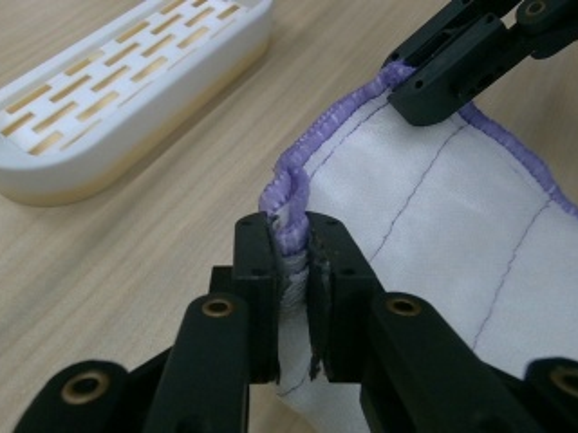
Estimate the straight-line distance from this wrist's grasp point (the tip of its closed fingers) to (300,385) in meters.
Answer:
0.038

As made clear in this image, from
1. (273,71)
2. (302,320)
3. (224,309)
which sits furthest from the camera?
(273,71)

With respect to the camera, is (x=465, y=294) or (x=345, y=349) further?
(x=465, y=294)

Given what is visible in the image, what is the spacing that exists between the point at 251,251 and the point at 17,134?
130mm

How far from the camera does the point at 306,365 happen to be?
0.098 meters

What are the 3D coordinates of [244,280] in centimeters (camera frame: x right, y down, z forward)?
(-0.9, 1.2, 7.6)

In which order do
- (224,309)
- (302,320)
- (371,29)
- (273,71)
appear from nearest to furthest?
1. (224,309)
2. (302,320)
3. (273,71)
4. (371,29)

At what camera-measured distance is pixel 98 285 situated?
137mm

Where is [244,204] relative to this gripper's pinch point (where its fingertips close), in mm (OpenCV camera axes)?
(-18, -12, 48)

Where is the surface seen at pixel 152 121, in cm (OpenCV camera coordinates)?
(-5.8, -4.0, 16.1)

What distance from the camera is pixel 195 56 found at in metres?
0.170

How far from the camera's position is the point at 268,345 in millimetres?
79

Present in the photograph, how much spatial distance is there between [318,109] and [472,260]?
100 mm

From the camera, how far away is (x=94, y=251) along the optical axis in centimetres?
14.3

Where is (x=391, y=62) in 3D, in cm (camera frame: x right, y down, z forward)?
(3.7, -5.6, 14.6)

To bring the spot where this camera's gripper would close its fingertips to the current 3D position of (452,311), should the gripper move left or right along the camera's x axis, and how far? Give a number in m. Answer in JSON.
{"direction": "right", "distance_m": 0.051}

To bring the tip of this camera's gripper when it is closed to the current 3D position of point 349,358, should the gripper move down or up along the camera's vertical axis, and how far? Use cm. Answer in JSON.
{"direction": "down", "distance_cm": 2.0}

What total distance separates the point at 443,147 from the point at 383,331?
0.121m

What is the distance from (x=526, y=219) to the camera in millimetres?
164

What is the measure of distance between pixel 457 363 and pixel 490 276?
95 mm

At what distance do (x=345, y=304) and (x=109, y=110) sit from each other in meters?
0.140

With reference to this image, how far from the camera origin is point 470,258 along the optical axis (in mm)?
143

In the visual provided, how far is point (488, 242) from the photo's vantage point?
0.150 meters

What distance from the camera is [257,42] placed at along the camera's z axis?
0.199 meters

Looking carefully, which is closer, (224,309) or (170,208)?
(224,309)

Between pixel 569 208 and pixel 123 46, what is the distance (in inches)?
8.54

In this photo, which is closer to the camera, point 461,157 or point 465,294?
point 465,294
